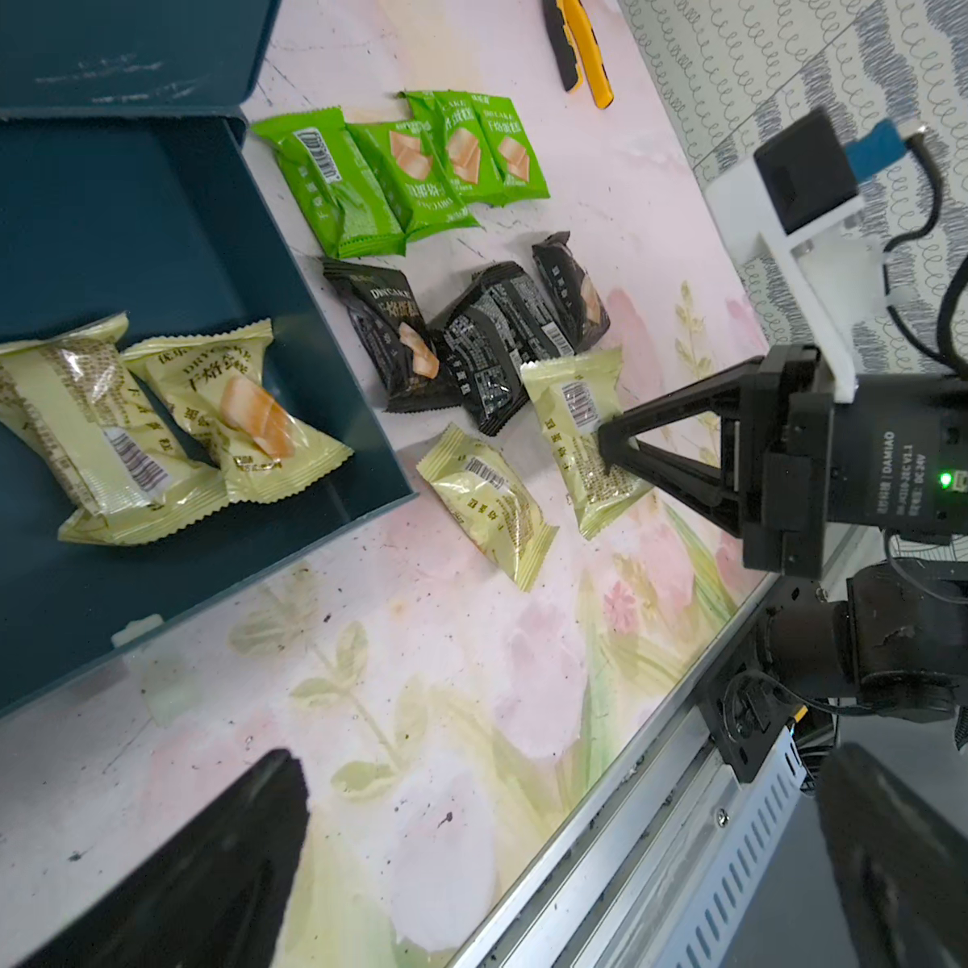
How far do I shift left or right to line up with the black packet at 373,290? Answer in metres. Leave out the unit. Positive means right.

-0.095

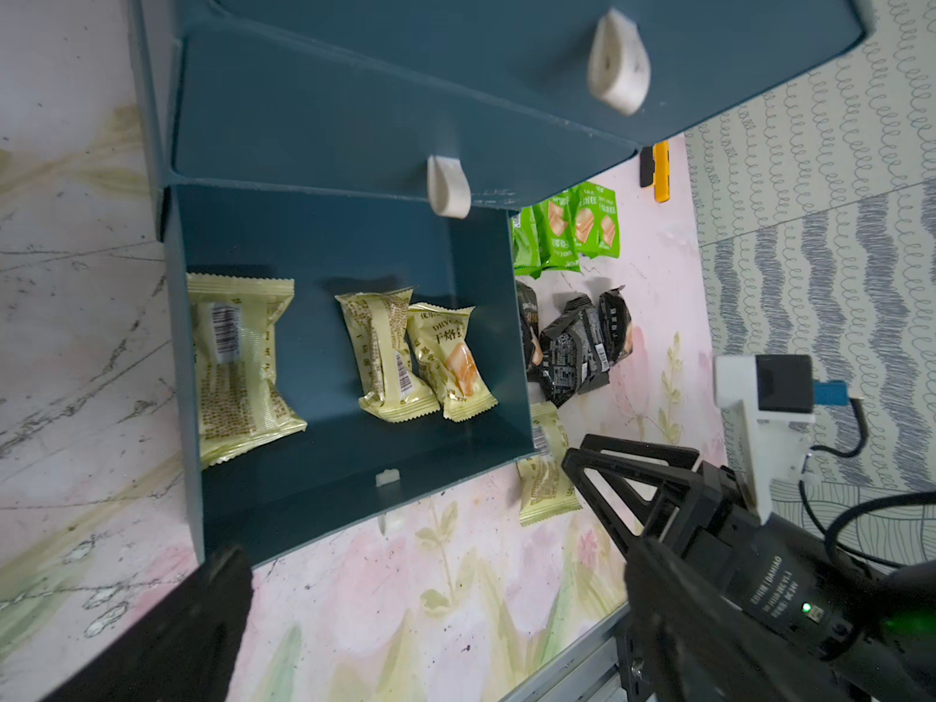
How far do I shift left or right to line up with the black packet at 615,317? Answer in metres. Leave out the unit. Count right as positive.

0.177

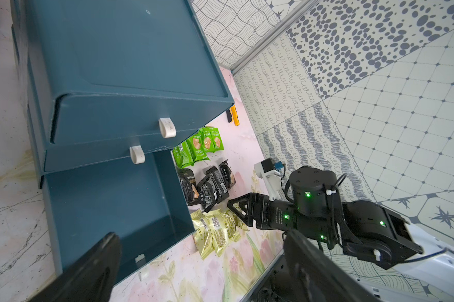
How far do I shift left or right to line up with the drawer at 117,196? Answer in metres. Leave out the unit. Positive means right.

-0.146

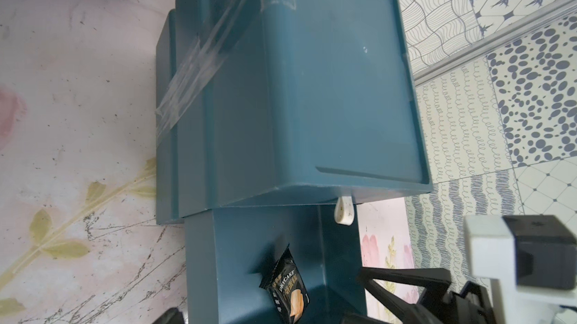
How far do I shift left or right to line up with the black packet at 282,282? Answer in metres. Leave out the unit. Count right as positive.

-0.014

